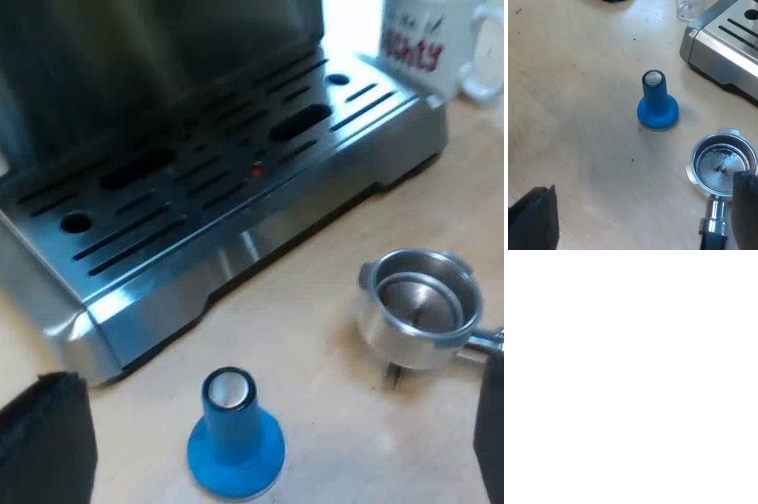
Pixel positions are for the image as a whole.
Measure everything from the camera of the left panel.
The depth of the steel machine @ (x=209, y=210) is 383 mm.
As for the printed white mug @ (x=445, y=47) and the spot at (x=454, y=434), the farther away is the printed white mug @ (x=445, y=47).
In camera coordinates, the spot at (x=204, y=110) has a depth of 451 mm.
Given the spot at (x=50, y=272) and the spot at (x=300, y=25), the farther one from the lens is the spot at (x=300, y=25).
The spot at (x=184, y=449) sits 339 mm from the camera.
